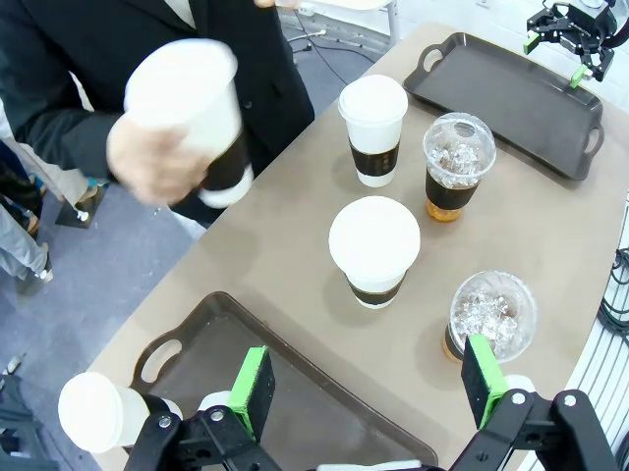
The spot at pixel (525, 357) lies at roughly 1.3 feet from the camera.
Between the spot at pixel (153, 260) and the spot at pixel (477, 110), the nearer to the camera turns out to be the spot at pixel (477, 110).
The camera depth at the spot at pixel (68, 365) is 4.8 feet.
